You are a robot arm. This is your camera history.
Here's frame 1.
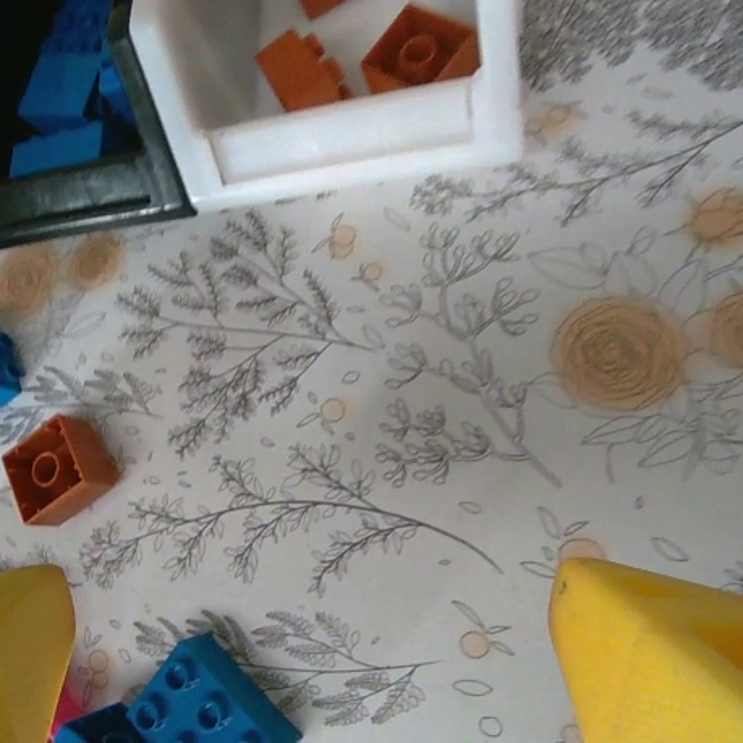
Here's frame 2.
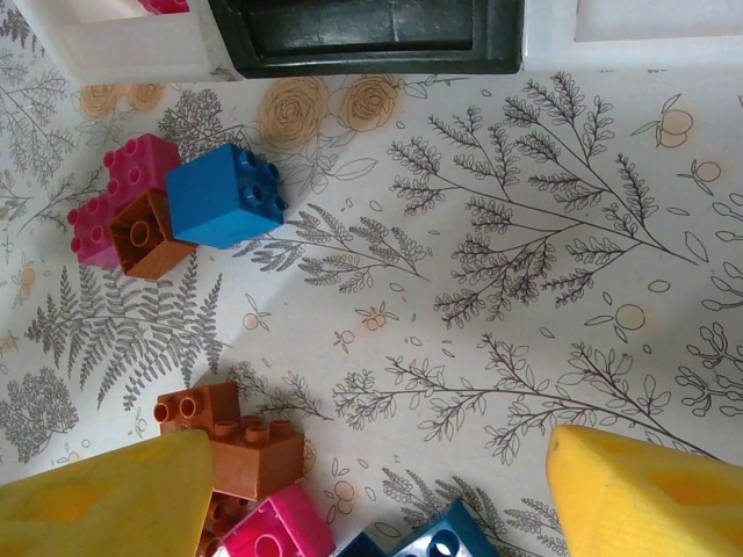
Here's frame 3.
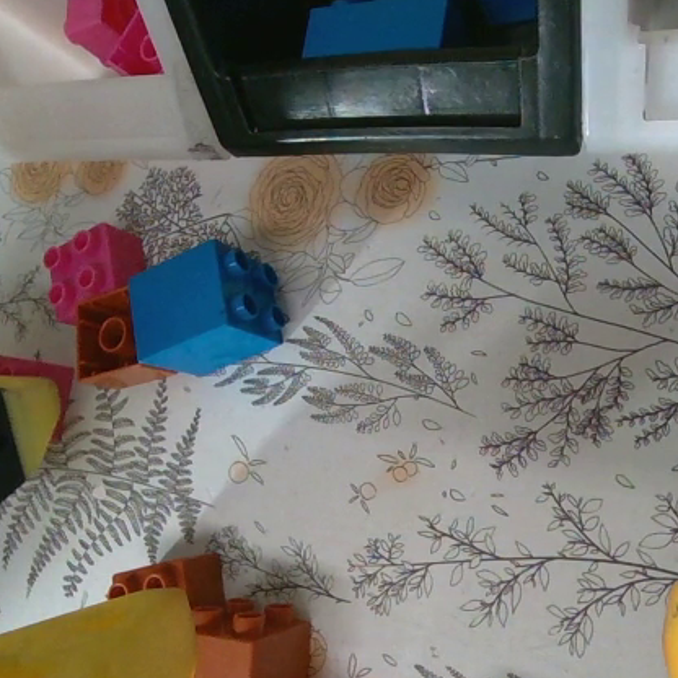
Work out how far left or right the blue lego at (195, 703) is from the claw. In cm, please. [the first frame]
left by 3.6
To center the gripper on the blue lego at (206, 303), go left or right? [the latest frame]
left
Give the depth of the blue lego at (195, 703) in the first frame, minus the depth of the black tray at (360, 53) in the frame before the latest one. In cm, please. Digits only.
3.2
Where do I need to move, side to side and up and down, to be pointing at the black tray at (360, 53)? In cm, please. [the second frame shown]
left by 0.6 / up by 7.7
